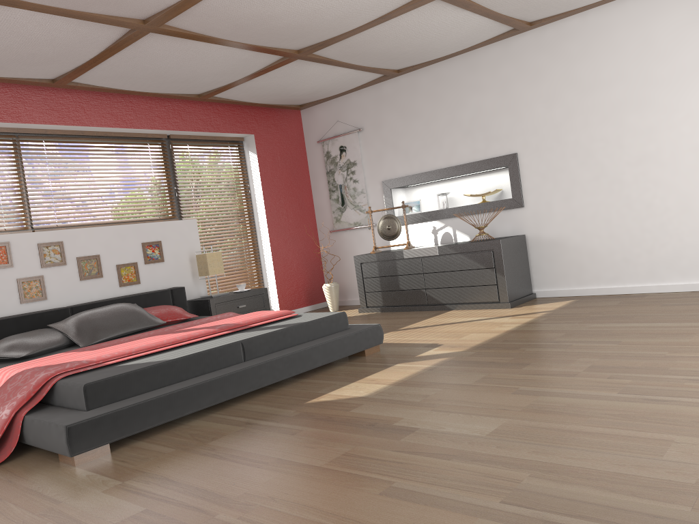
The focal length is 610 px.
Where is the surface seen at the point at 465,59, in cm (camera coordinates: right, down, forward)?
(113, -197, 587)

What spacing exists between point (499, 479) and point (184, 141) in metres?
5.32

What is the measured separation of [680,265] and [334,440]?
371 centimetres

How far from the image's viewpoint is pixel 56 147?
212 inches

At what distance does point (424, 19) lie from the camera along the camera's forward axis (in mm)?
4567

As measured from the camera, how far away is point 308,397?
320 centimetres

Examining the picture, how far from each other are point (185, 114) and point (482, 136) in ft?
9.79

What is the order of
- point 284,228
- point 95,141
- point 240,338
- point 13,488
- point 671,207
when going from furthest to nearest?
point 284,228 > point 95,141 > point 671,207 > point 240,338 > point 13,488

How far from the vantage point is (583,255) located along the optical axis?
5.37 meters

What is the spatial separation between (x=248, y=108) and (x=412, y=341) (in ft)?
12.1

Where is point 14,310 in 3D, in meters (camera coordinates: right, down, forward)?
(-2.60, 0.38, 4.70)

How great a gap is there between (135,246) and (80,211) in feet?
1.85

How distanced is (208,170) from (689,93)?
4555 mm

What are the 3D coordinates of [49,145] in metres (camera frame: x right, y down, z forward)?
(-2.62, -1.01, 5.28)

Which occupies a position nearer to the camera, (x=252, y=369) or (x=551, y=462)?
(x=551, y=462)

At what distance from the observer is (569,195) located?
538 cm

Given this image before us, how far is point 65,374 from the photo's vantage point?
9.90 feet

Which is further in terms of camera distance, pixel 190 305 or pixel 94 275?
pixel 190 305

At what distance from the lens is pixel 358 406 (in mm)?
2889

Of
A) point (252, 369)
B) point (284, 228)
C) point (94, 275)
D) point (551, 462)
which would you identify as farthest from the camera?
point (284, 228)

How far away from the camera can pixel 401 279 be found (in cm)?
600

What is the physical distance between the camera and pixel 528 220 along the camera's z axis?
5659 millimetres

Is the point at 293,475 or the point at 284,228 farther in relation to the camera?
the point at 284,228
